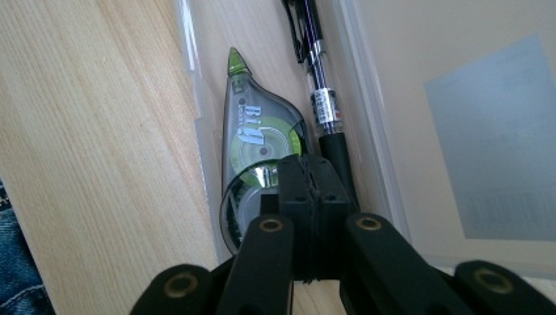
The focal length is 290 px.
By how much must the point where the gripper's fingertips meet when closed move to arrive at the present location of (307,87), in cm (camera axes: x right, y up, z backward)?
(0.6, 4.1, -2.8)

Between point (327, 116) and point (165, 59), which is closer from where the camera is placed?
point (327, 116)

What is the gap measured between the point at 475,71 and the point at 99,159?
16.8cm

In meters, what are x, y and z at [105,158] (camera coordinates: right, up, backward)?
(-0.086, 0.000, -0.142)

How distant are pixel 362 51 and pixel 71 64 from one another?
0.150 meters

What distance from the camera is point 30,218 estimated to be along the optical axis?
14.0 centimetres

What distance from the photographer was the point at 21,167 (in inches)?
5.62

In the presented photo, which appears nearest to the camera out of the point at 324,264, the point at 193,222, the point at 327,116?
the point at 324,264

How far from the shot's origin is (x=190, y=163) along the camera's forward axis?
0.457ft

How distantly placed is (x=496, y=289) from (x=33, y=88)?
7.91 inches

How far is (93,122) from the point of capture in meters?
0.144

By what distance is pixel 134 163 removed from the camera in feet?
0.461

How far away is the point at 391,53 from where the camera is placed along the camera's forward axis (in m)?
0.139

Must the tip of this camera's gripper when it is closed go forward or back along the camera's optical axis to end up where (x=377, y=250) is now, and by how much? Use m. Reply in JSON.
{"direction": "back", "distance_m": 0.051}

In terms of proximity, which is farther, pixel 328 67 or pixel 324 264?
pixel 328 67

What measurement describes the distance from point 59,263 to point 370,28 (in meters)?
0.191

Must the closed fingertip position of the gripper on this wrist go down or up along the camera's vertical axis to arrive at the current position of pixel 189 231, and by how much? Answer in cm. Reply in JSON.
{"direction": "down", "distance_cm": 2.9}

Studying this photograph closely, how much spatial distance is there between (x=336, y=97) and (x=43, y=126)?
148 mm

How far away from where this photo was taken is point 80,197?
14.0 centimetres

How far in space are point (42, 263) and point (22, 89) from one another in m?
0.089

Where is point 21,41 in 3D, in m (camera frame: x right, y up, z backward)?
(-0.135, 0.061, -0.150)

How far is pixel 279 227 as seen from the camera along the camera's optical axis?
0.225ft

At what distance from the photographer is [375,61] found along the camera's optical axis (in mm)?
140

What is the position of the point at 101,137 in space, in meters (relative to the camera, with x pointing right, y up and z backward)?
(-0.089, 0.010, -0.143)

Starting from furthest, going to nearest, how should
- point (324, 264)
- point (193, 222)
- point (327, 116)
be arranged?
1. point (193, 222)
2. point (327, 116)
3. point (324, 264)

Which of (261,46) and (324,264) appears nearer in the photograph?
(324,264)

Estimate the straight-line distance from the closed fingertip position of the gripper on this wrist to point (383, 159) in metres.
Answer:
0.047
